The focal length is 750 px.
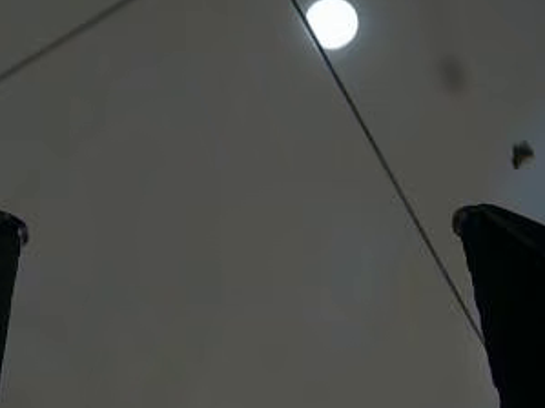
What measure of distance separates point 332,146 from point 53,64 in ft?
0.850

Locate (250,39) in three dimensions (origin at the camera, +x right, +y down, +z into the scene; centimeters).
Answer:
(-1.8, -14.0, 62.5)

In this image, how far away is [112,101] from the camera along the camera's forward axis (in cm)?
64.2

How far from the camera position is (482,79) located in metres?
0.658

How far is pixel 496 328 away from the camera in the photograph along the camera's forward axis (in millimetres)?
106

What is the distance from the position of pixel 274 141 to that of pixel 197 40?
11.6cm

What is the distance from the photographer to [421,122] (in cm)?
67.6

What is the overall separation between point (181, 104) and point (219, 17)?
0.280 ft

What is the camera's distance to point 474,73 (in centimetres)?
65.6

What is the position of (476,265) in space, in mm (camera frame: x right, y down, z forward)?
(29, 9, 112)

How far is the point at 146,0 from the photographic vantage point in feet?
1.971

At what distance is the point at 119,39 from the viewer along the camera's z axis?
0.618 meters

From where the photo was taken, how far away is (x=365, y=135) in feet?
2.230

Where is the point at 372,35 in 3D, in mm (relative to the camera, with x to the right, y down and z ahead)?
(84, -143, 631)

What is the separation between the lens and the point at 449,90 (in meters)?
0.663
